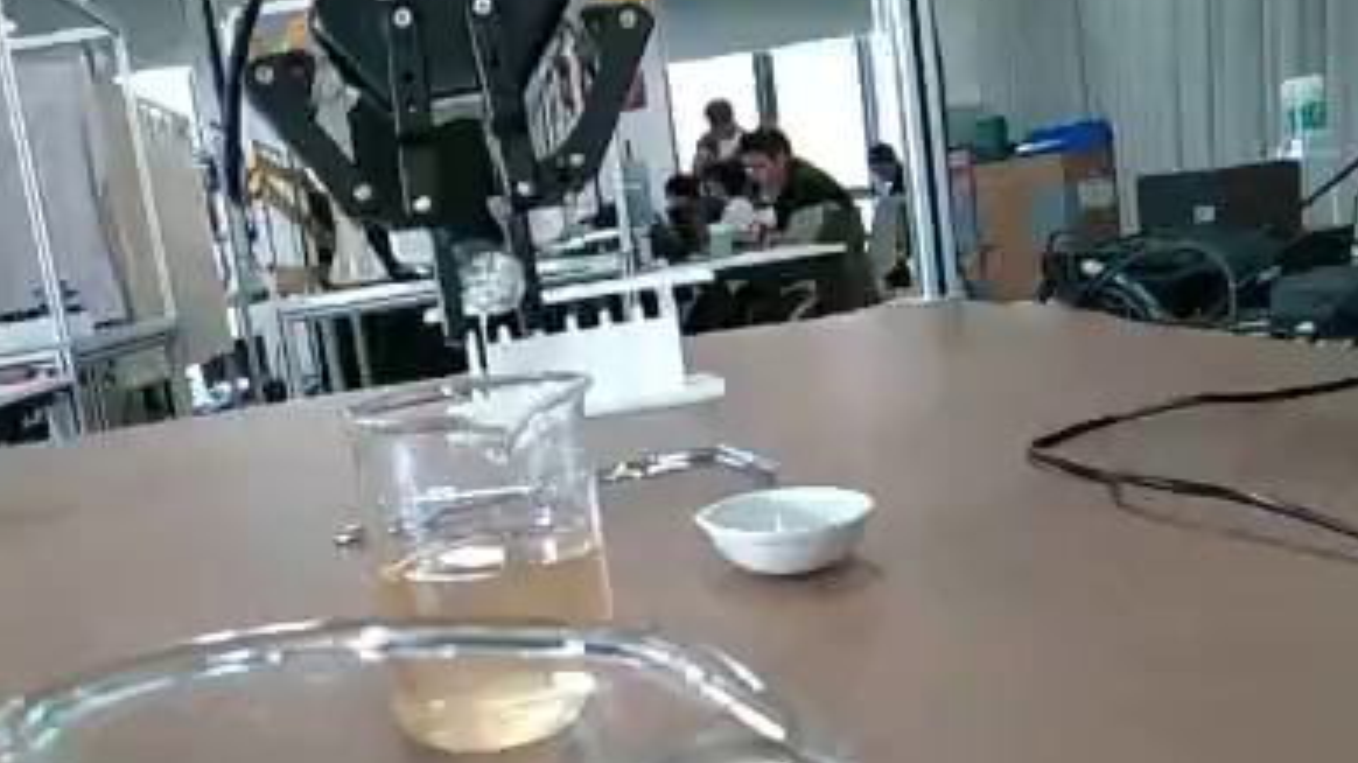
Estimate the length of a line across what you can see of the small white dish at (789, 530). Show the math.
Real size ≈ 5.7 cm
Edges: (708, 532), (862, 532)
Size in pixels = 862 - 708 = 154 px
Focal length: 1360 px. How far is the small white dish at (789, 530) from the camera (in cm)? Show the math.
Distance from the camera = focal length · real size / size in pixels = 1360 · 5.7 / 154 = 50.3 cm
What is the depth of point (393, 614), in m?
0.395
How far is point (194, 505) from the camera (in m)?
0.925
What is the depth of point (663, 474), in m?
0.762
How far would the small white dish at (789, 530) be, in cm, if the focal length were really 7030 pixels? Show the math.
Distance from the camera = focal length · real size / size in pixels = 7030 · 5.7 / 154 = 260.2 cm
